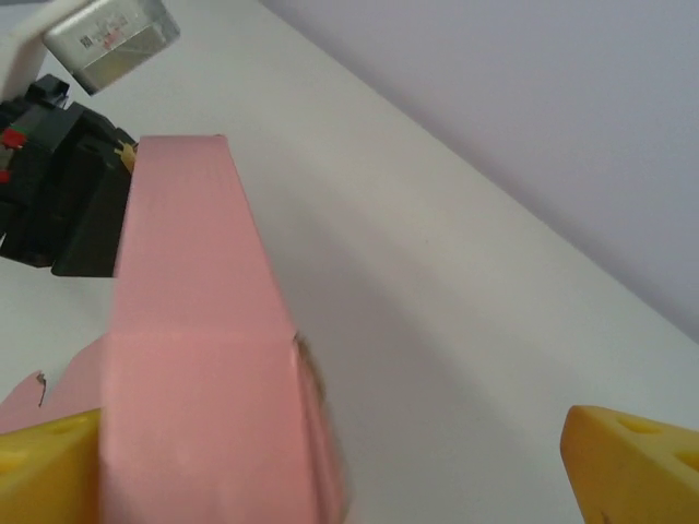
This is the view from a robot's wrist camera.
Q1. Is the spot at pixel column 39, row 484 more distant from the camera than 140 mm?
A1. no

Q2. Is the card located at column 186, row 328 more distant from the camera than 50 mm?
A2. yes

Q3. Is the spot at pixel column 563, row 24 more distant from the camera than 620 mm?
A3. no

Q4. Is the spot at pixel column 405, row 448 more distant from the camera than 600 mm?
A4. no

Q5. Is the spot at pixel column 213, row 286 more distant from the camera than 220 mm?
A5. no

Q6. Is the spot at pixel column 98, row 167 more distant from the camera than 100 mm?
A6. yes

